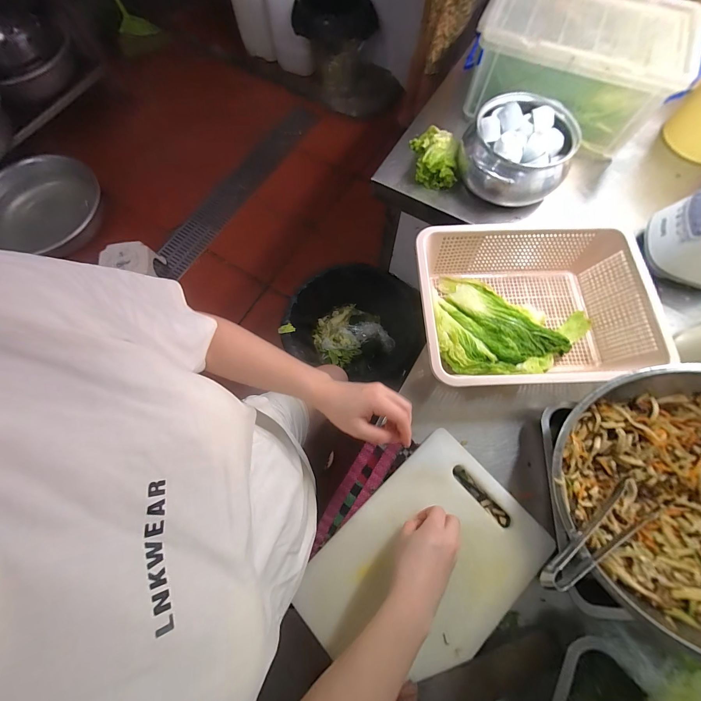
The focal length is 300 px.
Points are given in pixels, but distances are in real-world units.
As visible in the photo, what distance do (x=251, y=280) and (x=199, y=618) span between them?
4.916 ft

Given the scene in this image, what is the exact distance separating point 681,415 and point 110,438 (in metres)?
0.61

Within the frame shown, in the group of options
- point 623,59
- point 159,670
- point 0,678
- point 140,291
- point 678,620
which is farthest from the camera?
point 623,59

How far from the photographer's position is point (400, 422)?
36.1cm

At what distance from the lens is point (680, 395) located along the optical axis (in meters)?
0.40

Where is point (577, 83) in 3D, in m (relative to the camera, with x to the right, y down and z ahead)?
(0.475, -0.558, 0.632)

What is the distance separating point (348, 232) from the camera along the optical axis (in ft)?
5.10

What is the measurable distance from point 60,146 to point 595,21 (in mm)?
2127

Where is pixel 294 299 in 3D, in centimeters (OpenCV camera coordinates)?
(-17.9, -16.4, 97.5)

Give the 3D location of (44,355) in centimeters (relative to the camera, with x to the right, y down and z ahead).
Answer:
(-16.6, 0.3, 16.4)

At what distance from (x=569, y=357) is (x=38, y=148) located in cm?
231.7

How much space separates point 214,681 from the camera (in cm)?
16.5

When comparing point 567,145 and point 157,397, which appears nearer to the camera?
point 157,397

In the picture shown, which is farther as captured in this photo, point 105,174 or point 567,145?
point 105,174

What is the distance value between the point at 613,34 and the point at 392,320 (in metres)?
0.83

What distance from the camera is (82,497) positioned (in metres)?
0.16

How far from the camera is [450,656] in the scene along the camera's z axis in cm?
37.0

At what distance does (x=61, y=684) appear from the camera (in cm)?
12.5

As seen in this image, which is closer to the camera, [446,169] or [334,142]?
[446,169]

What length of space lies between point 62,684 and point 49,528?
0.202 ft

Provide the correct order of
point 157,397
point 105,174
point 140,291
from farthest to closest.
point 105,174 → point 140,291 → point 157,397

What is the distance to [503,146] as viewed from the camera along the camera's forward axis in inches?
22.52

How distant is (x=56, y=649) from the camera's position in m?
0.13
